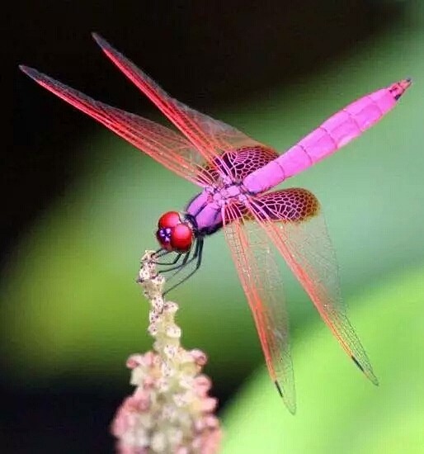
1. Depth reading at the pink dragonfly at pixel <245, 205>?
0.137 metres
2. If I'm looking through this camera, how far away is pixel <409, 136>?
0.166 metres
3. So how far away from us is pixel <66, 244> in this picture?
0.178 metres
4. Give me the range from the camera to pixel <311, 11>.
0.171 metres
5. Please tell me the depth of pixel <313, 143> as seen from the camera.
0.142 metres
